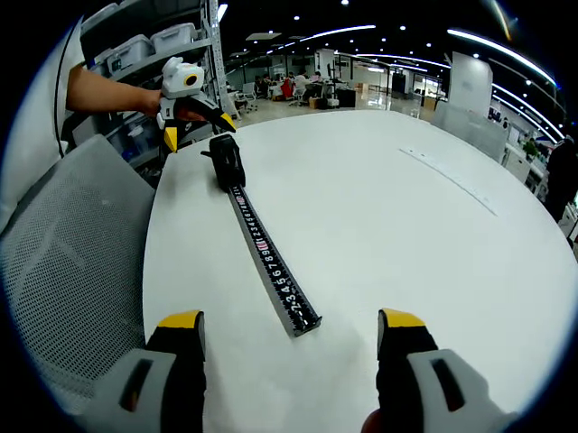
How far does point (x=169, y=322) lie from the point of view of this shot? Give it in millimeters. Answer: 73 millimeters.
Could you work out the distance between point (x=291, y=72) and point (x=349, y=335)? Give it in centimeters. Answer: 676.0 centimeters.
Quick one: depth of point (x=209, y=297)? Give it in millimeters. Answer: 173 millimeters.
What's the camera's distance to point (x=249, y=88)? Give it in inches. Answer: 163.4 inches.
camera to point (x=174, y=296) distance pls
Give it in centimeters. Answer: 17.1 centimeters.
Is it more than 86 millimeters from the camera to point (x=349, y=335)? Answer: Yes.
